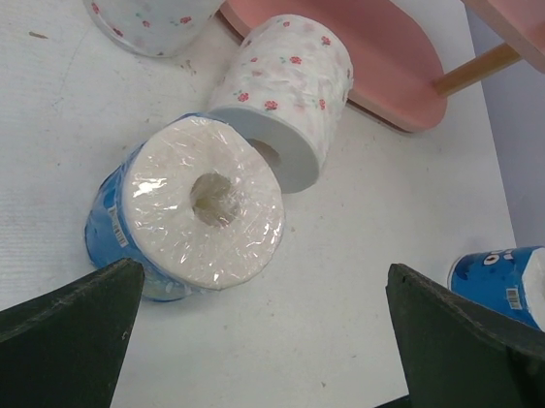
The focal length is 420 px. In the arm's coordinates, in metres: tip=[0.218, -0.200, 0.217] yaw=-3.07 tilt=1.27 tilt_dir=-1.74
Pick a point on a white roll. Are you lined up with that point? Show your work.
White roll: pixel (151, 17)
Spot straight below the gripper: (102, 309)
Gap right in the picture ≈ -0.007 m (measured parallel to the ground, though from here the point appears right of the landing spot)
Gap up in the picture ≈ 0.219 m
Picture right, in the arm's axes = (cos(yaw), sin(yaw)) = (cos(-3.07), sin(-3.07)) = (-0.997, -0.072)
Picture up, in the arm's axes = (-sin(yaw), cos(yaw)) = (0.072, -0.997)
Move = gap right · picture right + gap up · picture up = -0.007 · (-0.997, -0.072) + 0.219 · (0.072, -0.997) = (0.023, -0.218) m
Target = tip + move = (0.218, -0.200) + (0.023, -0.218) = (0.241, -0.418) m
Length of the move = √(0.023² + (-0.218)²) = 0.219 m
Lined up (within 0.02 m)? 0.219 ≥ 0.02, so no
